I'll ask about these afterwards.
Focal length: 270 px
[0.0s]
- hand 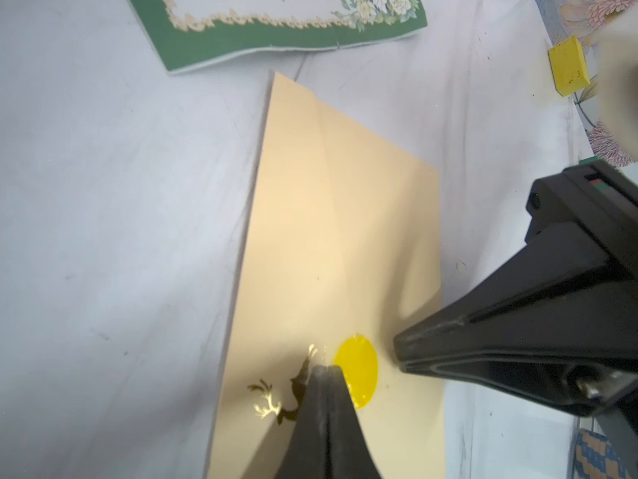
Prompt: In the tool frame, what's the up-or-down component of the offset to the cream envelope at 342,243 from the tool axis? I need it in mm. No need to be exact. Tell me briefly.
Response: It's 32 millimeters up.

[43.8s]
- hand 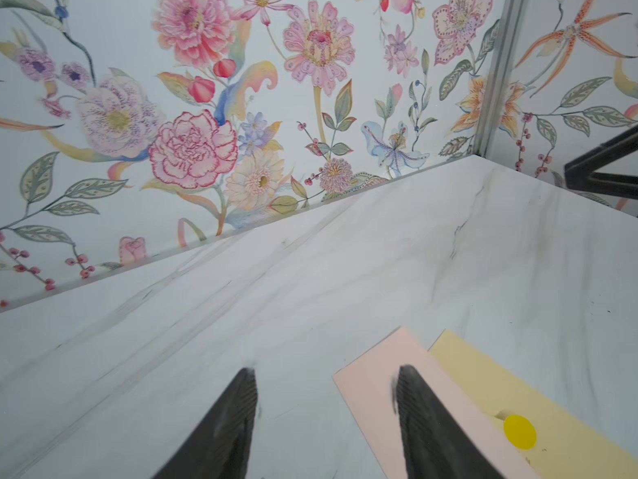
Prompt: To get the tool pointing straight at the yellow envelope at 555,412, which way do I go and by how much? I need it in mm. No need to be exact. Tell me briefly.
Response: Move 227 millimeters right and 190 millimeters down.

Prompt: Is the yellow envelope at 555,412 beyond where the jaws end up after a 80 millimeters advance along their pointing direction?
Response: yes

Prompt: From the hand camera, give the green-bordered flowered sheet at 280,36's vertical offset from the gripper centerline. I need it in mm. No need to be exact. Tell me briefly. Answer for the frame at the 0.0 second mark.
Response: Move 103 millimeters up.

